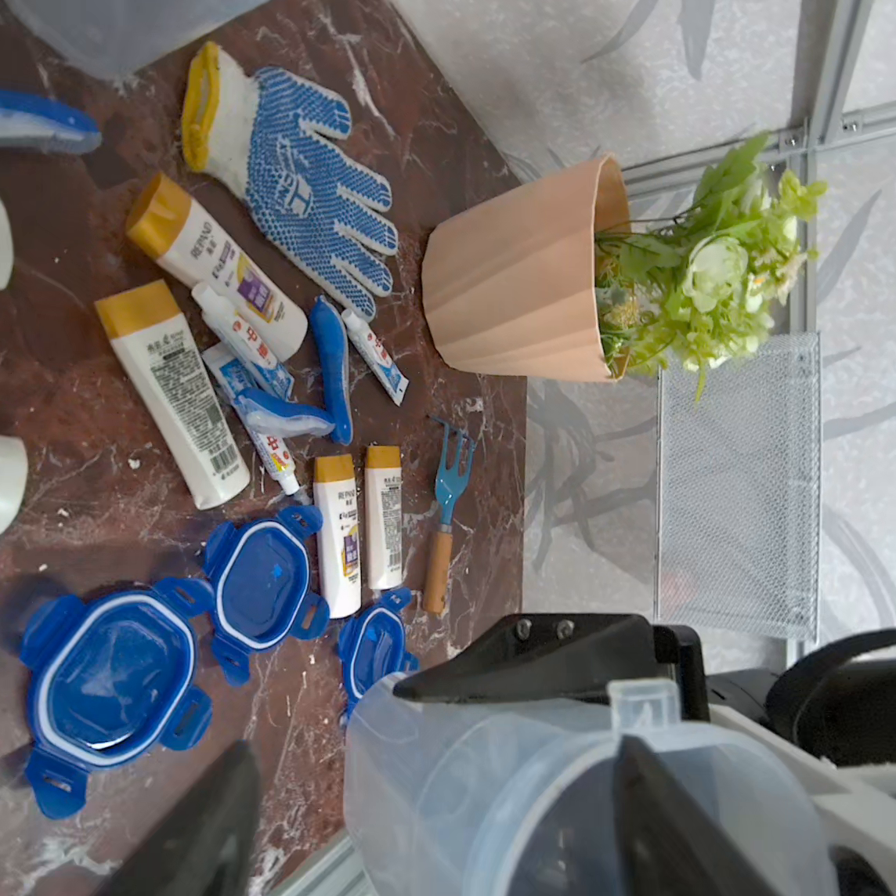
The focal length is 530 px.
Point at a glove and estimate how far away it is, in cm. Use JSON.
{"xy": [257, 125], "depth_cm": 35.2}
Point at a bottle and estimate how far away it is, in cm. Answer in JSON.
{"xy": [142, 318], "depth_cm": 27.3}
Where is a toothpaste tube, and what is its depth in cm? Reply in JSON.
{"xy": [361, 334], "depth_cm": 44.2}
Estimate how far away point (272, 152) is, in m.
0.365
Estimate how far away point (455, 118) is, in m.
0.616
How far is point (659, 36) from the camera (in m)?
0.584
